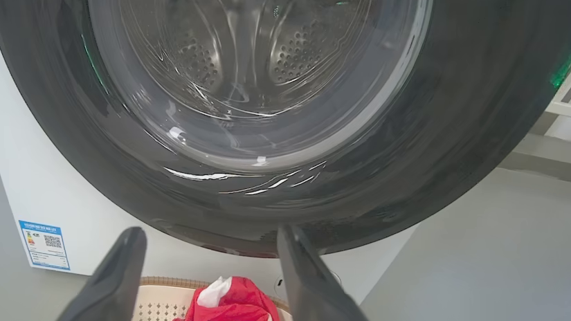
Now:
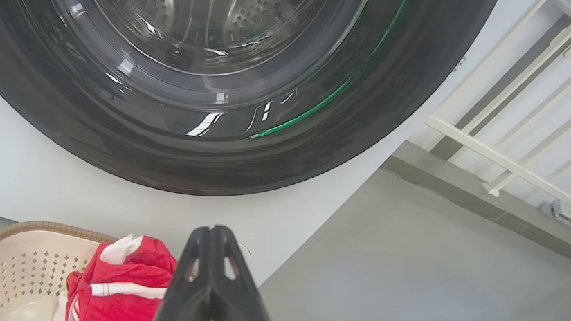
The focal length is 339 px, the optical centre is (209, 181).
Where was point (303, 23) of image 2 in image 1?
[344, 48]
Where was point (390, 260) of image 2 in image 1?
[502, 259]
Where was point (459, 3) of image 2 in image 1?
out of view
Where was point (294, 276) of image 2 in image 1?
[394, 293]
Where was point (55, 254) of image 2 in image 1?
[157, 305]
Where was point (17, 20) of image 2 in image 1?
[97, 110]
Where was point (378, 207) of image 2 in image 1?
[474, 202]
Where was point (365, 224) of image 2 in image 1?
[463, 224]
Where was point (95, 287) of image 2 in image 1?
out of view
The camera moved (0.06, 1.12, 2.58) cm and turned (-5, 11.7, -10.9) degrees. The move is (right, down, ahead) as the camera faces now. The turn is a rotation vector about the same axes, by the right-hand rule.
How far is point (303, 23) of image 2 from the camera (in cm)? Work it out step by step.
In image 1: (344, 48)
Lens distortion: small
Without the rotation = (344, 48) rotated by (5, -11.7, 10.9) degrees = (297, 44)
Shift in y = 44 - 23 = 21 px
Pixels from centre = 44 - 181 = -137 px
Depth = (focal length * move down - pixels from centre * move ahead) / shift = (339 * 1.12 - (-137) * 2.58) / 21 = (379.68 - (-353.46)) / 21 = 733.14 / 21 = 34.9 cm
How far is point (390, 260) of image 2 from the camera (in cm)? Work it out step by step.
In image 1: (502, 259)
Lens distortion: too large to triangulate
Depth ~ 92.2 cm
